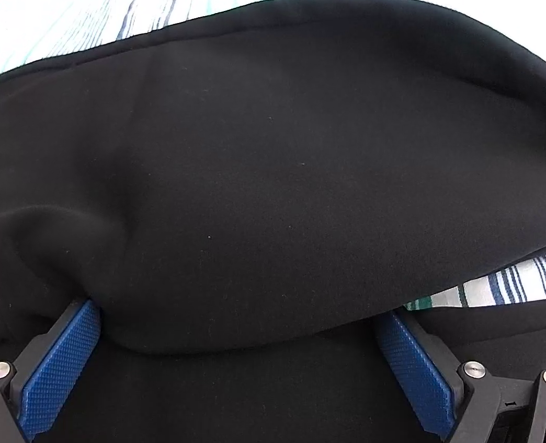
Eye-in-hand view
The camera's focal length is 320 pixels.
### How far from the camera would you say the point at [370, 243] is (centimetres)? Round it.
It's roughly 9 cm from the lens.

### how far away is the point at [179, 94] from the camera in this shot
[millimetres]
Approximately 128 mm.

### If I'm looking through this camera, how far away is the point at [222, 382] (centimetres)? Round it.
Roughly 9 cm.

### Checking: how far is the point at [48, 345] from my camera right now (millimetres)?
Around 68 mm.

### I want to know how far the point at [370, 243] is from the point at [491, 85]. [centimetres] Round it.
About 13 cm.

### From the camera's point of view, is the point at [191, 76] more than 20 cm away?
No

